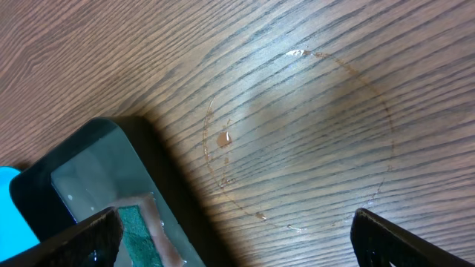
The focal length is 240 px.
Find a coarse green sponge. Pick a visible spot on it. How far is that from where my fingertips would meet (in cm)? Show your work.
Where the fingertips would meet: pixel (234, 220), depth ≈ 9.5 cm
Coarse green sponge: pixel (136, 238), depth ≈ 24.0 cm
Forward = object depth - fingertip depth = 24.0 - 9.5 = 14.5 cm
Right of the fingertips ≈ -9.9 cm
Down from the fingertips ≈ 7.1 cm
Distance = √(forward² + right² + down²) = √(14.5² + (-9.9)² + 7.1²) = 18.9 cm
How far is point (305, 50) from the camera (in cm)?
17.7
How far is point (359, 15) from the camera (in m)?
0.161
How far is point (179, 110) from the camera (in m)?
0.220
